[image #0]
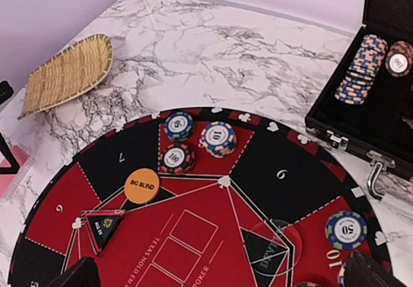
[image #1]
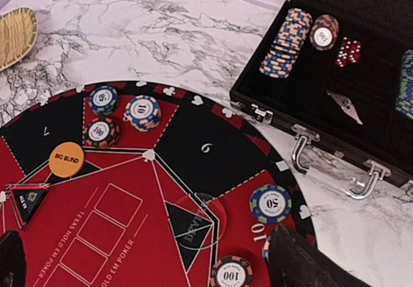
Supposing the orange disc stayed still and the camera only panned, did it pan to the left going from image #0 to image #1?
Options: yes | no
no
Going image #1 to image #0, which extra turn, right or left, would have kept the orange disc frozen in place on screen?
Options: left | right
right
